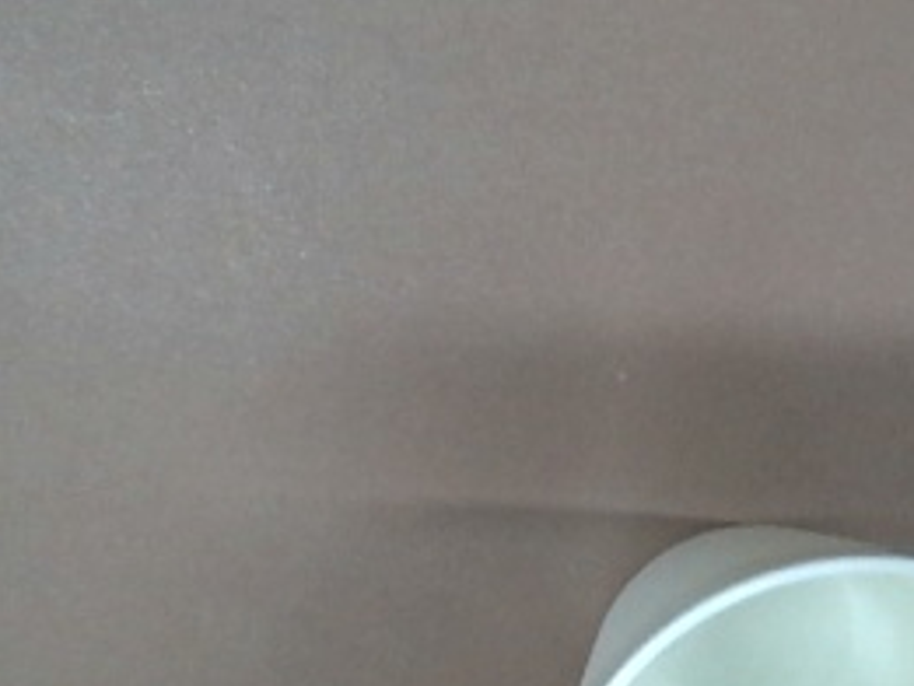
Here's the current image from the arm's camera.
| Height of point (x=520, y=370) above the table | 0.00 meters |
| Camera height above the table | 0.24 meters |
